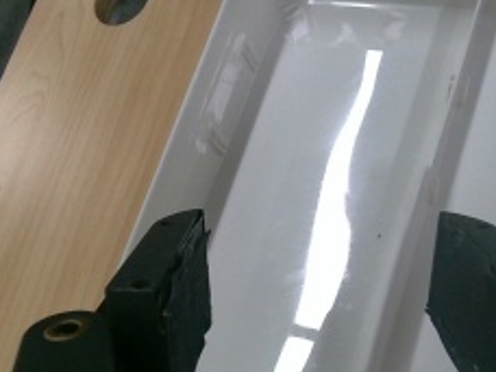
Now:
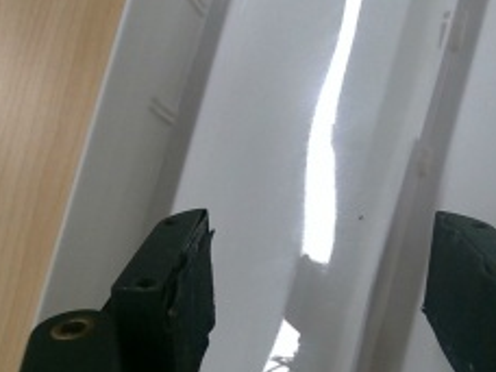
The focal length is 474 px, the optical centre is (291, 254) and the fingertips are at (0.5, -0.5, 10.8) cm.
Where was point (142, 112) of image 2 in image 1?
[203, 142]
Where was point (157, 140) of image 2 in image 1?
[210, 168]
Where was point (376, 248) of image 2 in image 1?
[391, 262]
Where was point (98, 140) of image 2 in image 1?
[164, 161]
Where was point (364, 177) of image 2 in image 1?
[382, 203]
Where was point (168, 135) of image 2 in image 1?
[219, 165]
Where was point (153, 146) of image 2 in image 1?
[206, 173]
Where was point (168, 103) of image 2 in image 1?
[223, 137]
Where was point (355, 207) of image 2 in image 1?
[375, 227]
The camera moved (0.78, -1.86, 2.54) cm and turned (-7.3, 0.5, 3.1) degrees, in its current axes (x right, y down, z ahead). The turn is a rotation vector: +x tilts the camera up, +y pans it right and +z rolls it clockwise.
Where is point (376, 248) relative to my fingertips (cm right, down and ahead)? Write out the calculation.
Match in image 1: (391, 262)
Lens distortion: small
Corrected for the turn = (391, 262) rotated by (7.3, -0.5, -3.1) degrees = (386, 196)
Shift in y = 196 − 248 = -52 px
Pixels from centre = 196 − 254 = -58 px
Depth = (focal length × move down − pixels from centre × move ahead) ÷ shift = (474 × (-1.86) − (-58) × 2.54) ÷ (-52) = (-881.64 − (-147.32)) ÷ (-52) = -734.32 ÷ (-52) = 14.1 cm
Right of the camera = (x − centre x) × depth ÷ focal length = (376 − 291) × 14.1 ÷ 474 = 2.5 cm
Down from the camera = (y − centre y) × depth ÷ focal length = (248 − 254) × 14.1 ÷ 474 = -0.2 cm
Offset = (right, down, depth) − fingertips = (2.5, -0.2, 14.1) − (0.5, -0.5, 10.8) = (2.0, 0.3, 3.3) cm
Between the fingers? no
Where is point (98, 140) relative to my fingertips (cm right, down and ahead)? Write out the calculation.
Match in image 1: (164, 161)
Lens distortion: small
Corrected for the turn = (164, 161) rotated by (7.3, -0.5, -3.1) degrees = (149, 104)
Shift in x = 149 − 98 = 51 px
Pixels from centre = 149 − 291 = -142 px
Depth = (focal length × move right − pixels from centre × move ahead) ÷ shift = (474 × 0.78 − (-142) × 2.54) ÷ 51 = (369.72 − (-360.68)) ÷ 51 = 730.4 ÷ 51 = 14.3 cm
Right of the camera = (x − centre x) × depth ÷ focal length = (98 − 291) × 14.3 ÷ 474 = -5.8 cm
Down from the camera = (y − centre y) × depth ÷ focal length = (140 − 254) × 14.3 ÷ 474 = -3.4 cm
Offset = (right, down, depth) − fingertips = (-5.8, -3.4, 14.3) − (0.5, -0.5, 10.8) = (-6.3, -2.9, 3.5) cm
Between the fingers? no
